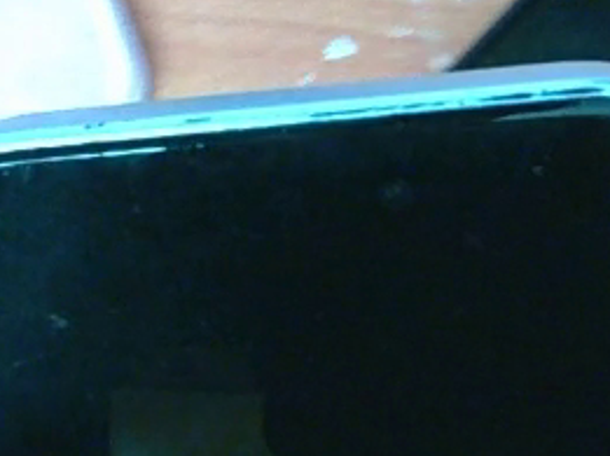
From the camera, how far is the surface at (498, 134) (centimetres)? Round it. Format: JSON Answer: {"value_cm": 8}
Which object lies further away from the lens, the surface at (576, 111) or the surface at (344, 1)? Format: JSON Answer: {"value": "surface at (344, 1)"}
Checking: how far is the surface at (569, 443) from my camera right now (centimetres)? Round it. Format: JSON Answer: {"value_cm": 8}
